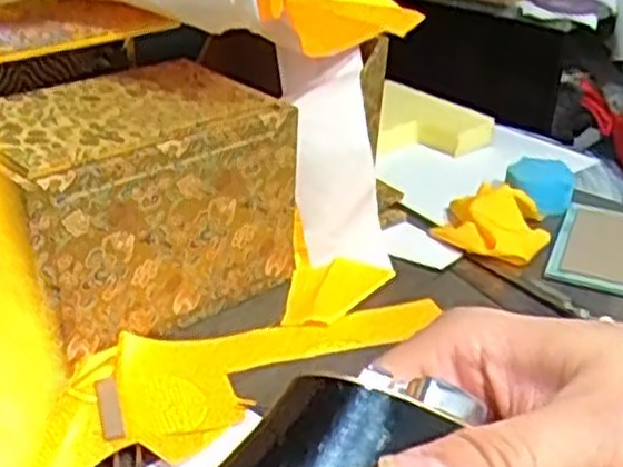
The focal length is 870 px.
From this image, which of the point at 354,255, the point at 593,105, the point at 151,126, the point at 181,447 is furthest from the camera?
the point at 593,105

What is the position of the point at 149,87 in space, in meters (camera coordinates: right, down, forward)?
(-0.130, -0.118, 0.701)

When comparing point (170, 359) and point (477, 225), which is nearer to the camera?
point (170, 359)

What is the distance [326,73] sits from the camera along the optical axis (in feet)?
2.642

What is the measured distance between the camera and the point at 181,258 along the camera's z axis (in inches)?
26.61

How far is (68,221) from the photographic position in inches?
23.01

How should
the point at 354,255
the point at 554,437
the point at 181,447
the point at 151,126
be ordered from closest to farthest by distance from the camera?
the point at 554,437 → the point at 181,447 → the point at 151,126 → the point at 354,255

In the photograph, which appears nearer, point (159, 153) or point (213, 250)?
point (159, 153)

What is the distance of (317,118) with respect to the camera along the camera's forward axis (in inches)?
30.76

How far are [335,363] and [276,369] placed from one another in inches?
1.85

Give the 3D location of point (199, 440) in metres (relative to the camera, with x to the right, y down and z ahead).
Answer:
(-0.075, 0.139, 0.585)

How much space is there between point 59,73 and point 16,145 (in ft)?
0.568

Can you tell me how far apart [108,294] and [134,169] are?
0.311ft

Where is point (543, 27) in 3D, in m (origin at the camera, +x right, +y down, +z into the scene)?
(0.365, -0.325, 1.386)

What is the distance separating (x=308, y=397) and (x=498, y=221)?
669 mm

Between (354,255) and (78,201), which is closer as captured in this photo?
(78,201)

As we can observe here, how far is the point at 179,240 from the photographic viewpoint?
666 millimetres

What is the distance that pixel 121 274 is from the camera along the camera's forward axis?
637 millimetres

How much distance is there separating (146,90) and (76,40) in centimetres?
6.6

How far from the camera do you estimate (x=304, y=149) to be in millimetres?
770

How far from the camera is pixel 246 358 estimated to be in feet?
2.201

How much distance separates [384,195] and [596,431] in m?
0.657

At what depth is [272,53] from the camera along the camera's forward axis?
805 mm
